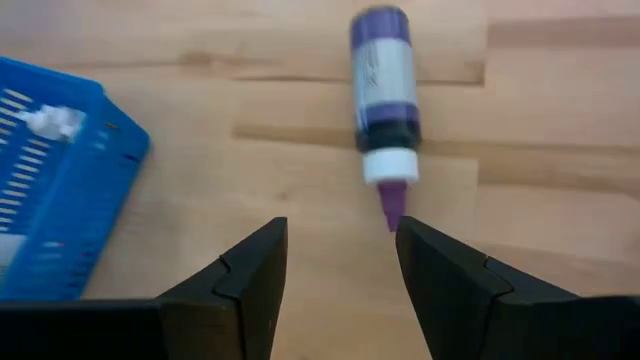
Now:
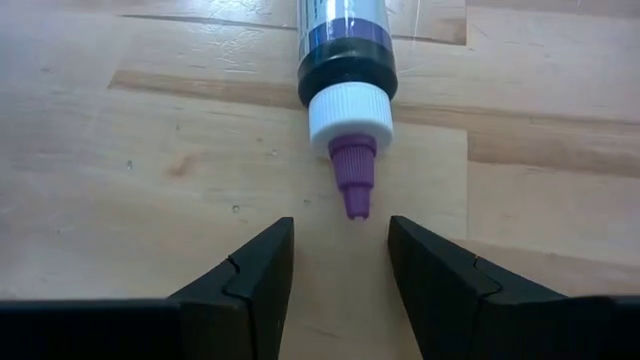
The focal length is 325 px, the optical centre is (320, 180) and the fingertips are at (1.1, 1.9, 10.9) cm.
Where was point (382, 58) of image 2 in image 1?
[410, 129]
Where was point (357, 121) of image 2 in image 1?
[393, 174]
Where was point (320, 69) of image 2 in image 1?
[369, 138]
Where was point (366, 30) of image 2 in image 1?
[398, 111]
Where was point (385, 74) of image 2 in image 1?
[412, 139]
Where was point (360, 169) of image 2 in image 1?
[396, 203]
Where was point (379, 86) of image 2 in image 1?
[408, 146]
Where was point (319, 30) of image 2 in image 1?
[367, 111]
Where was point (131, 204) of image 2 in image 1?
[257, 218]
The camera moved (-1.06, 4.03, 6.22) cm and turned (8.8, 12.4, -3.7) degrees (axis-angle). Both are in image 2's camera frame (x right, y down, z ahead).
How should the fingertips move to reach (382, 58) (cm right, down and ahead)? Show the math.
In image 1: (410, 129)
Lens distortion: small
Corrected for the turn = (410, 129) rotated by (-8.8, -12.4, 3.7) degrees = (338, 184)
Parallax in y = 184 - 58 = 126 px
Pixels from centre = 184 - 180 = 4 px
Depth = (focal length * move down - pixels from centre * move ahead) / parallax = (325 * 4.03 - 4 * 6.22) / 126 = (1309.75 - 24.88) / 126 = 1284.87 / 126 = 10.2 cm
Right of the camera = (x - centre x) * depth / focal length = (382 - 320) * 10.2 / 325 = 1.9 cm
Down from the camera = (y - centre y) * depth / focal length = (58 - 180) * 10.2 / 325 = -3.8 cm
From the fingertips = (right, down, depth) - fingertips = (1.9, -3.8, 10.2) - (1.1, 1.9, 10.9) = (0.8, -5.7, -0.7) cm
Between the fingers? no
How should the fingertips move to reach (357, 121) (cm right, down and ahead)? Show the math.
In image 1: (393, 174)
Lens distortion: small
Corrected for the turn = (393, 174) rotated by (-8.8, -12.4, 3.7) degrees = (320, 226)
Parallax in y = 226 - 121 = 105 px
Pixels from centre = 226 - 180 = 46 px
Depth = (focal length * move down - pixels from centre * move ahead) / parallax = (325 * 4.03 - 46 * 6.22) / 105 = (1309.75 - 286.12) / 105 = 1023.63 / 105 = 9.7 cm
Right of the camera = (x - centre x) * depth / focal length = (357 - 320) * 9.7 / 325 = 1.1 cm
Down from the camera = (y - centre y) * depth / focal length = (121 - 180) * 9.7 / 325 = -1.8 cm
From the fingertips = (right, down, depth) - fingertips = (1.1, -1.8, 9.7) - (1.1, 1.9, 10.9) = (0.0, -3.7, -1.2) cm
Between the fingers? no
